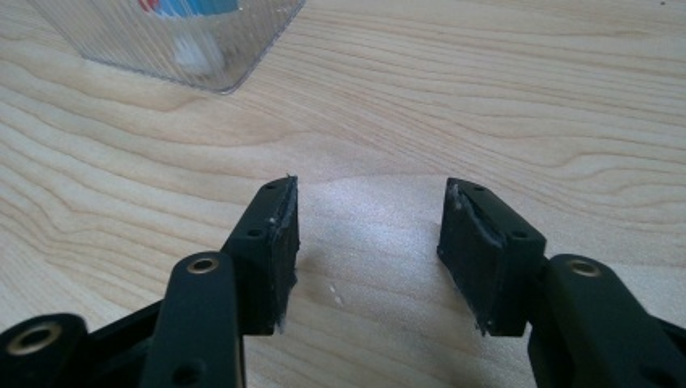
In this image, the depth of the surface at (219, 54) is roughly 14 centimeters.
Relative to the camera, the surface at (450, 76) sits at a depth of 14 centimeters.
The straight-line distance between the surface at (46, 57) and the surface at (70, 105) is 5 centimeters.
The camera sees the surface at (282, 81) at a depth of 15 centimeters.
